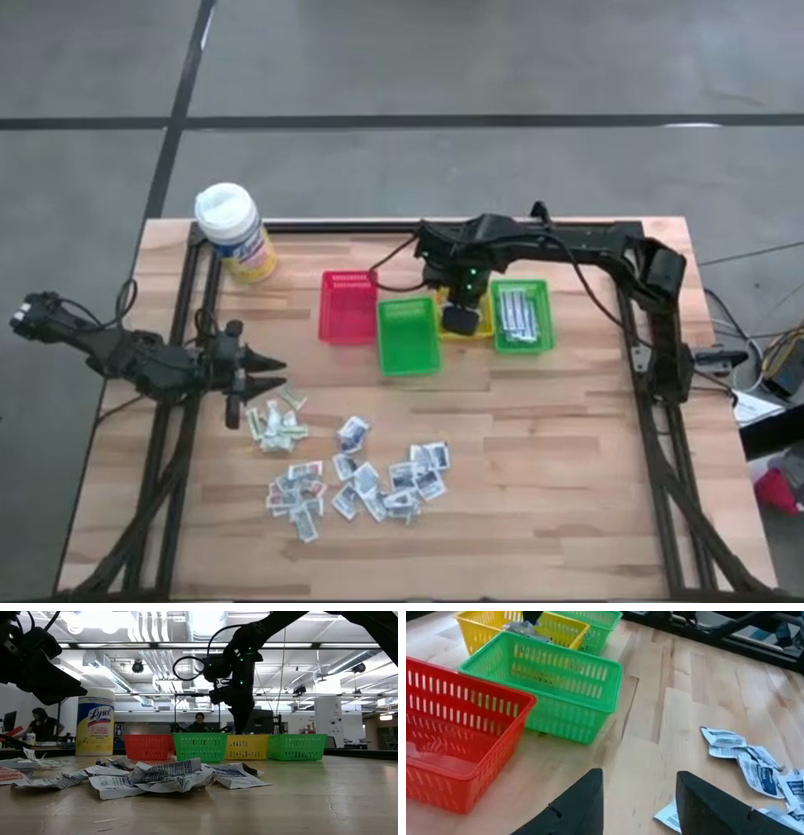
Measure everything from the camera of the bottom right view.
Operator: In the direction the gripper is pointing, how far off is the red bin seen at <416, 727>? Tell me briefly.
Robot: Roughly 185 mm ahead of the tips.
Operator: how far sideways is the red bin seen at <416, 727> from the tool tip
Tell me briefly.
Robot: That's 209 mm to the left.
